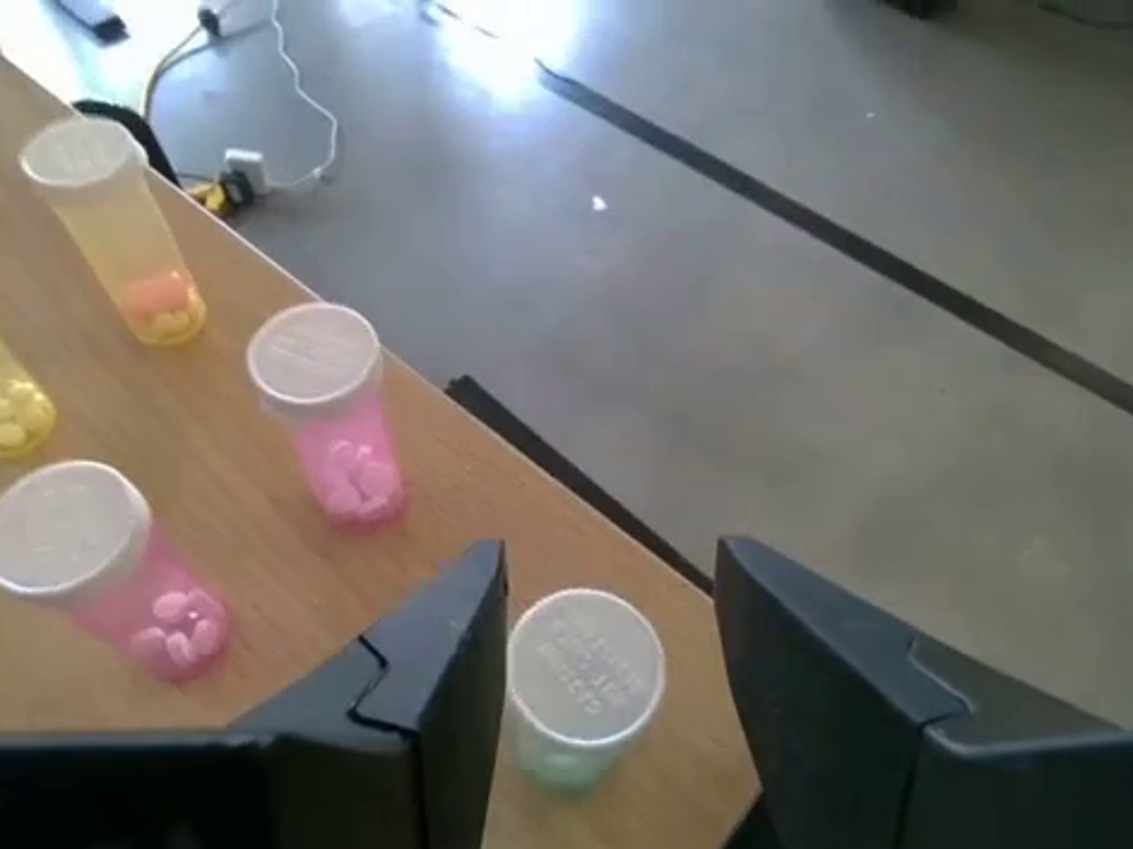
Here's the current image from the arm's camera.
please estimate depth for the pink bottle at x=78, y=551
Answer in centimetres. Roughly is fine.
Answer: 13 centimetres
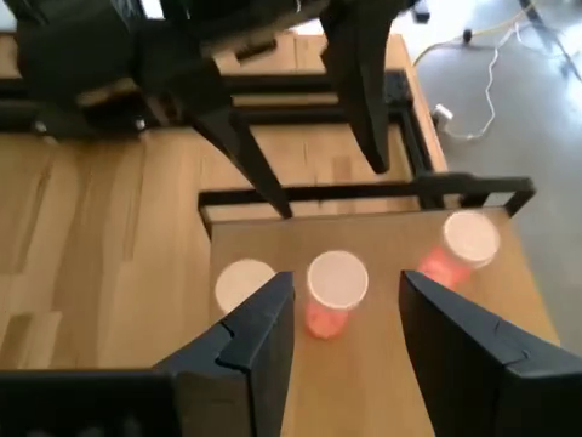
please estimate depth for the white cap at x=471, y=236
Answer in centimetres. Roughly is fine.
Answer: 18 centimetres
